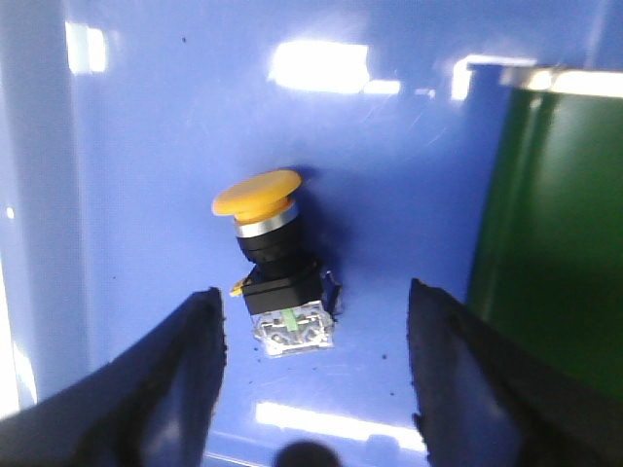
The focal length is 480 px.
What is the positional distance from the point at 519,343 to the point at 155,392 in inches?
4.56

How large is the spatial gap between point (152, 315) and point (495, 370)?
20.6 cm

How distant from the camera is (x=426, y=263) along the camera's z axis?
0.210 metres

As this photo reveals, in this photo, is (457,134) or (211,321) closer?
(211,321)

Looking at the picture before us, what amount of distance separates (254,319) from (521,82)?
15.1 centimetres

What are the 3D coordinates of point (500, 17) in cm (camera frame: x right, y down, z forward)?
(6.7, -6.9, 17.1)

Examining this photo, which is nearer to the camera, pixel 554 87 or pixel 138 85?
pixel 554 87

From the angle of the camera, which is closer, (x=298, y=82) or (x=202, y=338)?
(x=202, y=338)

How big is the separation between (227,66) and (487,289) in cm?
13.5

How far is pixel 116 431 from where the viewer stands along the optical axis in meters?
0.065

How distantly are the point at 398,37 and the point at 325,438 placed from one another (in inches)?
7.97

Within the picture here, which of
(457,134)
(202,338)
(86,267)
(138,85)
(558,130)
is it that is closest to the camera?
(202,338)

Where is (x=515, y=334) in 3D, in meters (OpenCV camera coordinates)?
(0.063, 0.038, 0.148)

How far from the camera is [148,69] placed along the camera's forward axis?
0.685ft

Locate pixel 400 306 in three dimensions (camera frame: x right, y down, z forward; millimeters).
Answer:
(41, 44, 221)

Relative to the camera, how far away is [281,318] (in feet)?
0.664

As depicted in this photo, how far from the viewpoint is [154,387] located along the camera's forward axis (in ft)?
0.251

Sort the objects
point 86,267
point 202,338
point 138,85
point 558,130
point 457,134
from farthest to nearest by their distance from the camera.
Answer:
1. point 86,267
2. point 138,85
3. point 457,134
4. point 558,130
5. point 202,338

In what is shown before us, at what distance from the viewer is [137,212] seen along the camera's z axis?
9.15 inches

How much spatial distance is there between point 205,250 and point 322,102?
0.092m

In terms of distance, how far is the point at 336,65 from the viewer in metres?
0.193

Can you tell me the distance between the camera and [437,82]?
0.610ft

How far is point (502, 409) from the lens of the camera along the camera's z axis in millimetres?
76
